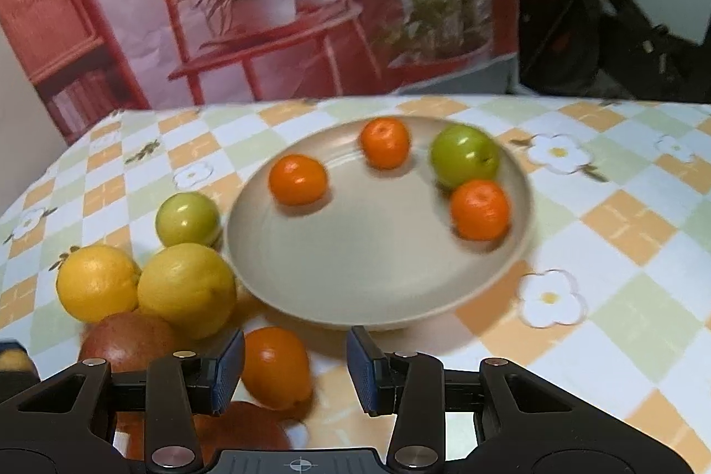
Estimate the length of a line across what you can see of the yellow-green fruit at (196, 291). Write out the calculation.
True size: about 5.5 cm
Endpoints: (147, 263), (231, 312)
Size in the image = sqrt((231 - 147)^2 + (312 - 263)^2) = 97 px
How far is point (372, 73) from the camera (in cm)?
96.6
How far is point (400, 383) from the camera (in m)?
0.10
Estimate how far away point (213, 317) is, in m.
0.22
